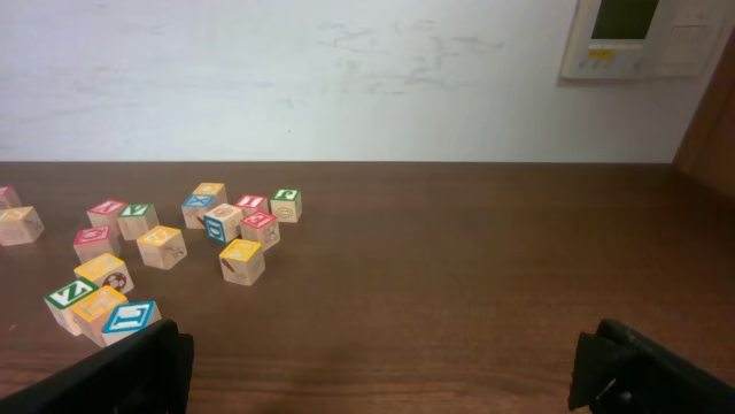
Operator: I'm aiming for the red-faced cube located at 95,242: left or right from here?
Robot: left
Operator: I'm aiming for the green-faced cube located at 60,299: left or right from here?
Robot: left
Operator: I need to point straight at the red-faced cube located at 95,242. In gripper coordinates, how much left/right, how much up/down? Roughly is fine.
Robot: left: 27 centimeters / down: 11 centimeters
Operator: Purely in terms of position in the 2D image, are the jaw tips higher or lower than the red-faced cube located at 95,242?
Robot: lower
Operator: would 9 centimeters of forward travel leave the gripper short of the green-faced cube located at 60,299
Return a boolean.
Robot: true
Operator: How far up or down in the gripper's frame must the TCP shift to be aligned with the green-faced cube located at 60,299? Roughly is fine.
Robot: down: 12 centimeters
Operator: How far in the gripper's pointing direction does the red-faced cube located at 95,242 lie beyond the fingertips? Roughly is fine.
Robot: 24 centimeters
